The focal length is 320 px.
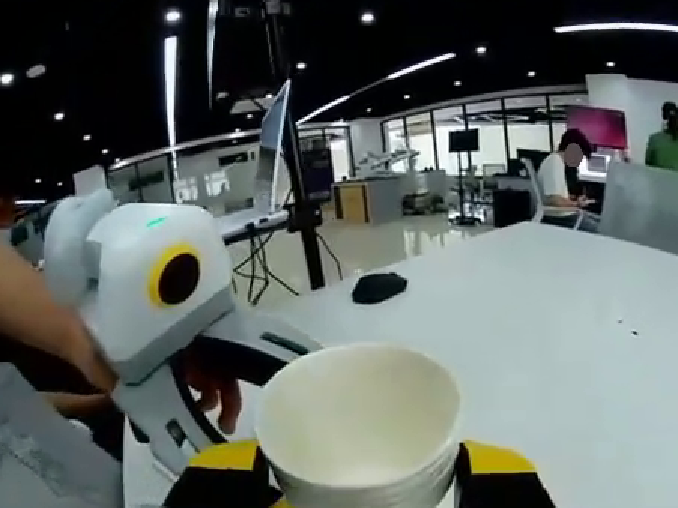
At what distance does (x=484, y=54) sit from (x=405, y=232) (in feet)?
9.651

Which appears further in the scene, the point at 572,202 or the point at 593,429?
the point at 572,202

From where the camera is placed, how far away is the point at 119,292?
105mm

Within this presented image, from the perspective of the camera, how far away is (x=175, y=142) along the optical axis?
5.402 metres

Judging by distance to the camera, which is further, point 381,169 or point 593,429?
point 381,169

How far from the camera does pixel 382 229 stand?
4869 mm

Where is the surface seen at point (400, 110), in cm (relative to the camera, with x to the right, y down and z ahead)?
(116.2, -287.7, 577.1)

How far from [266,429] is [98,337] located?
0.086m

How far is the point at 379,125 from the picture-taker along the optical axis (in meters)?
5.894

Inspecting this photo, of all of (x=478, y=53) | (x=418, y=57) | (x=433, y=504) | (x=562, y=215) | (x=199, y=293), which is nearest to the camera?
(x=433, y=504)

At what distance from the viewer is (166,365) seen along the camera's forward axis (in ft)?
0.428

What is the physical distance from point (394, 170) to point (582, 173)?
3586mm

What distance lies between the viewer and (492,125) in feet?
16.247

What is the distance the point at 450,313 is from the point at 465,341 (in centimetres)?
8.1

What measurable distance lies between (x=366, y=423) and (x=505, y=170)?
210.10 inches

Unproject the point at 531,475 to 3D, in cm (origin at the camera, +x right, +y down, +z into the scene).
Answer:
(5.5, 6.2, 6.2)

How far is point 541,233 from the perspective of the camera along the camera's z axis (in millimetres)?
824

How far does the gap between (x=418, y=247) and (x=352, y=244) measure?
0.941 meters

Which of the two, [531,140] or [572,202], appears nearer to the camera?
[572,202]

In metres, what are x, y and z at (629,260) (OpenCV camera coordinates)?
(0.698, -0.013, 0.533)

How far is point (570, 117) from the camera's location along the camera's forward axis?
6.781ft

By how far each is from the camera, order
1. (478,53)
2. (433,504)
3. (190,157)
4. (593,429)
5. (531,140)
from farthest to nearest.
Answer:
(190,157), (531,140), (478,53), (593,429), (433,504)

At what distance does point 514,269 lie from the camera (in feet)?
1.864
